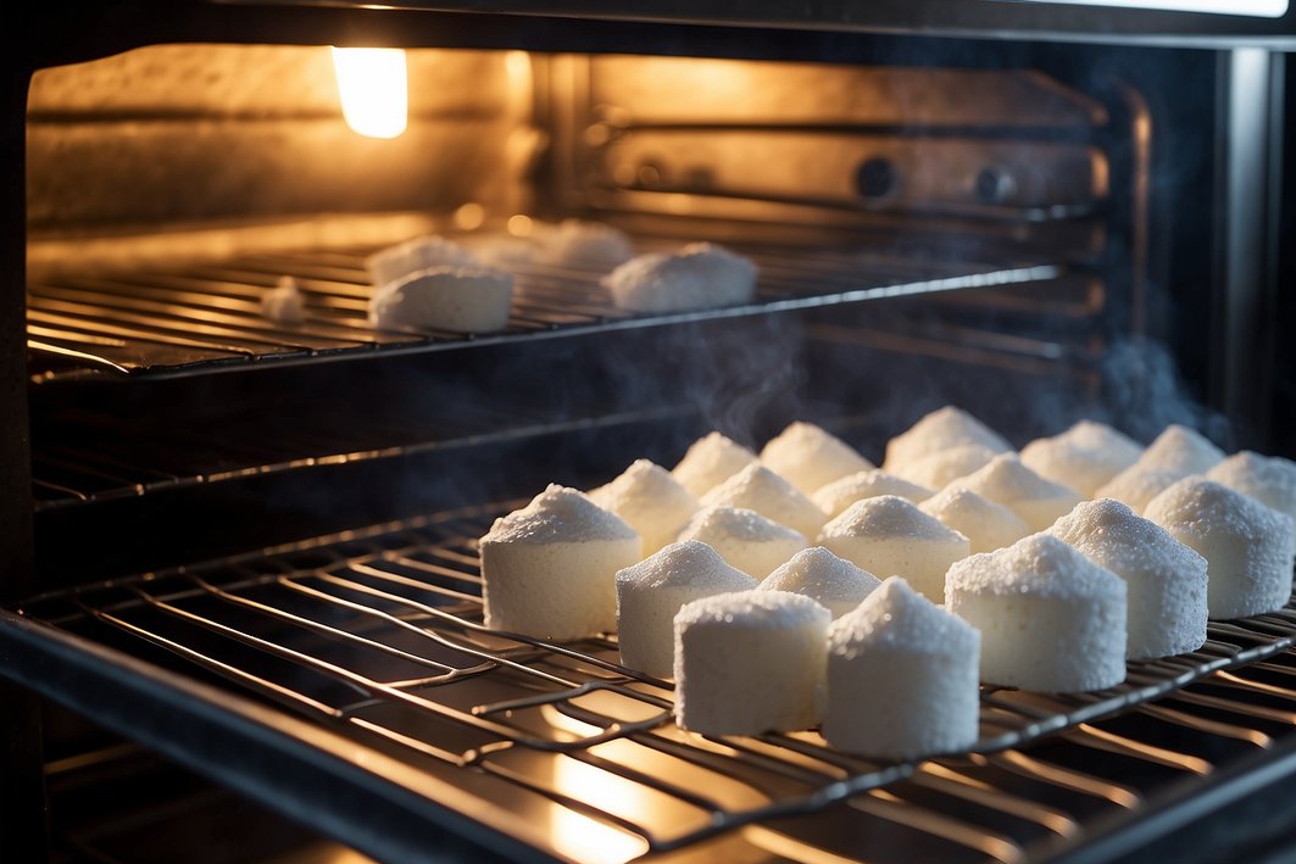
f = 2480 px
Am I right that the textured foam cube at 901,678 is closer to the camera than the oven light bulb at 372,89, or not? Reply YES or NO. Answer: YES
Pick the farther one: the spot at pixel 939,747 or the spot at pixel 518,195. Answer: the spot at pixel 518,195
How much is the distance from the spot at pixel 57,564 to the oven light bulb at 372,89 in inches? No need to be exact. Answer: 9 inches
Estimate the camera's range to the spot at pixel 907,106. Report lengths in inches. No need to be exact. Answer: 48 inches
